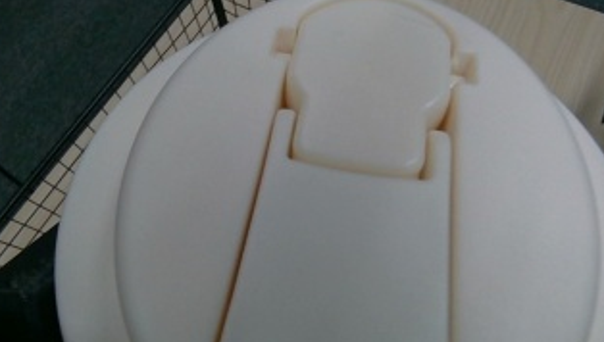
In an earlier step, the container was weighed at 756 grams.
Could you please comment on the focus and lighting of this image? The image is slightly soft and rather dimly lit.
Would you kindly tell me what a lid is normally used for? A lid is normally used to cover or close a container.
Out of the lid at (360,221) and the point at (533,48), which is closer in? the lid at (360,221)
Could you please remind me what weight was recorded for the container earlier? 756 grams
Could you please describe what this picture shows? It shows a close-up of a round, off-white plastic lid with a hinged flap, with a black wire grid and a dark surface to the left and a pale wood-like surface behind it.
